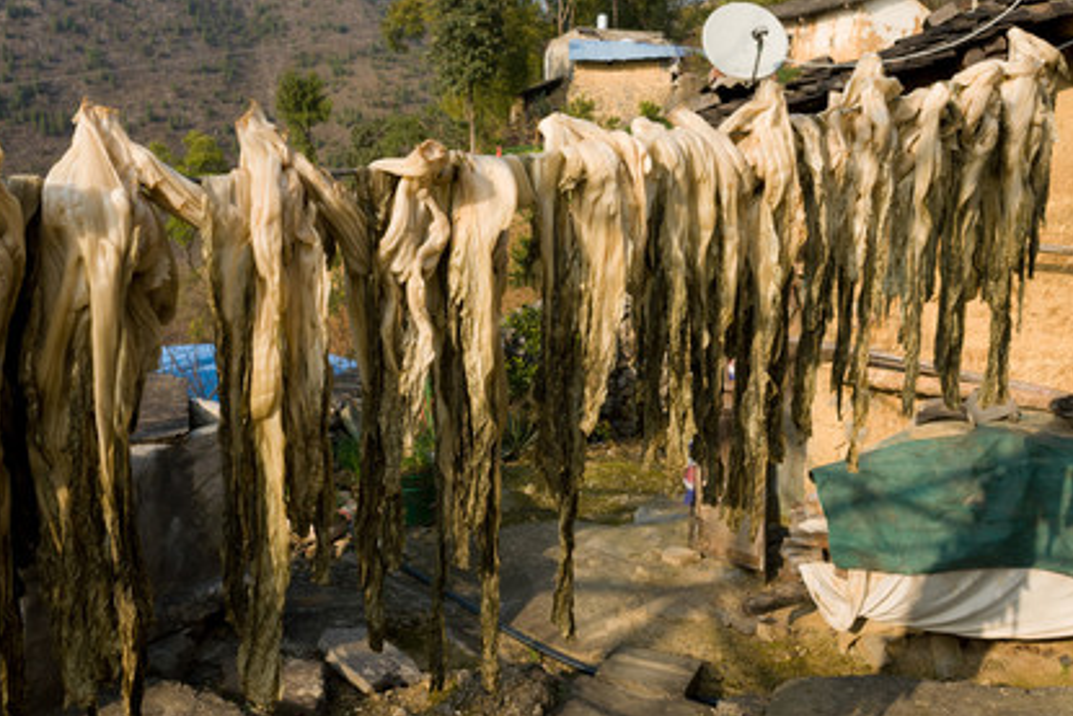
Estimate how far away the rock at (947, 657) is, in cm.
662.5
